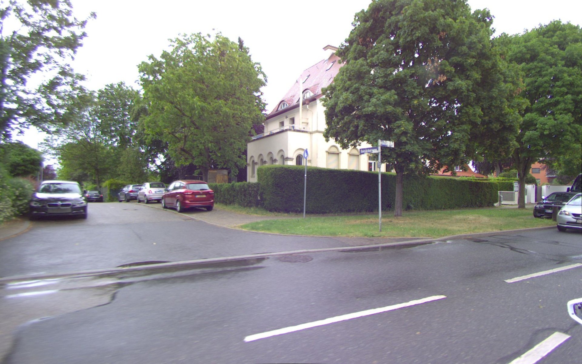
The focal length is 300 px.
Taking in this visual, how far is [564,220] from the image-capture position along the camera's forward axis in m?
11.8

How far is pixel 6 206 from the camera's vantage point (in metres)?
10.2

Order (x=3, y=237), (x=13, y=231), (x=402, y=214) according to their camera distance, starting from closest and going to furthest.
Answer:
(x=3, y=237)
(x=13, y=231)
(x=402, y=214)

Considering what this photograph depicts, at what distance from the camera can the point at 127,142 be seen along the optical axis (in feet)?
142

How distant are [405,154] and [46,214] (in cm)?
1338

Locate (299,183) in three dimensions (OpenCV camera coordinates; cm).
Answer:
(36, -6, 1559)

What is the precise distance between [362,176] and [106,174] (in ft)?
122

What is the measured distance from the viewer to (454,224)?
11.7 meters

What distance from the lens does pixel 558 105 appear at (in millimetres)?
17121

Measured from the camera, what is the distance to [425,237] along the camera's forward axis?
30.1 ft

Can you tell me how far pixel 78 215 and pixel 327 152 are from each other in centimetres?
1904

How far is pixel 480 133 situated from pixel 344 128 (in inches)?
238

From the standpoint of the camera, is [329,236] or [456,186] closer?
[329,236]

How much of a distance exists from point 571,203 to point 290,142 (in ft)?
58.4

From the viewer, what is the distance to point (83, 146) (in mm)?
40024

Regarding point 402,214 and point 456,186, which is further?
point 456,186

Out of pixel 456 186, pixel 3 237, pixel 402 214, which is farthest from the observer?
pixel 456 186

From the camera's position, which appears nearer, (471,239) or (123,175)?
(471,239)

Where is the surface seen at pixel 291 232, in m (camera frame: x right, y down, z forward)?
(-0.05, 1.52, 9.74)

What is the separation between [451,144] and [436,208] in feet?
34.1

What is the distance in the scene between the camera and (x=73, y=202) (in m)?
11.3

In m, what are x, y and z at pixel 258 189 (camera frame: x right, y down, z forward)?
(-1.90, 0.28, 16.24)

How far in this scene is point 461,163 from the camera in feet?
40.7
